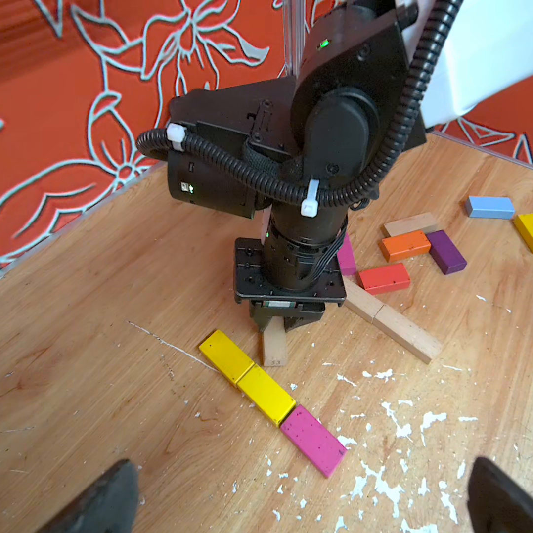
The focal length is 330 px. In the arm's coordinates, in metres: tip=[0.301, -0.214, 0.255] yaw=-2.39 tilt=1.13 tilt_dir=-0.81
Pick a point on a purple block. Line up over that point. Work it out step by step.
Purple block: pixel (445, 250)
Spot straight below the gripper: (307, 531)
Gap right in the image: about 0.188 m
Gap up in the image: about 0.288 m
Image right, in the arm's axes = (cos(yaw), sin(yaw)) = (cos(-2.39), sin(-2.39)) = (-0.731, -0.683)
Image up, in the arm's axes = (-sin(yaw), cos(yaw)) = (0.683, -0.731)
Move = gap right * image right + gap up * image up = 0.188 * (-0.731, -0.683) + 0.288 * (0.683, -0.731) = (0.059, -0.339) m
New position = tip + move = (0.301, -0.214) + (0.059, -0.339) = (0.360, -0.553) m
Distance to move = sqrt(0.059^2 + (-0.339)^2) = 0.344 m
Lined up before the move (within 0.02 m)? 0.344 >= 0.02, so no
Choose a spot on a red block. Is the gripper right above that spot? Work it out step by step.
Red block: pixel (383, 278)
Spot straight below the gripper: (307, 531)
Gap right in the image: about 0.100 m
Gap up in the image: about 0.245 m
Image right, in the arm's axes = (cos(yaw), sin(yaw)) = (cos(-2.39), sin(-2.39)) = (-0.731, -0.683)
Image up, in the arm's axes = (-sin(yaw), cos(yaw)) = (0.683, -0.731)
Move = gap right * image right + gap up * image up = 0.100 * (-0.731, -0.683) + 0.245 * (0.683, -0.731) = (0.094, -0.247) m
New position = tip + move = (0.301, -0.214) + (0.094, -0.247) = (0.395, -0.461) m
Distance to move = sqrt(0.094^2 + (-0.247)^2) = 0.264 m
Lined up (within 0.02 m)? 0.264 >= 0.02, so no
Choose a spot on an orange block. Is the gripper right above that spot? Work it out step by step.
Orange block: pixel (403, 245)
Spot straight below the gripper: (307, 531)
Gap right in the image: about 0.134 m
Gap up in the image: about 0.296 m
Image right, in the arm's axes = (cos(yaw), sin(yaw)) = (cos(-2.39), sin(-2.39)) = (-0.731, -0.683)
Image up, in the arm's axes = (-sin(yaw), cos(yaw)) = (0.683, -0.731)
Move = gap right * image right + gap up * image up = 0.134 * (-0.731, -0.683) + 0.296 * (0.683, -0.731) = (0.104, -0.308) m
New position = tip + move = (0.301, -0.214) + (0.104, -0.308) = (0.405, -0.522) m
Distance to move = sqrt(0.104^2 + (-0.308)^2) = 0.325 m
Lined up (within 0.02 m)? 0.325 >= 0.02, so no
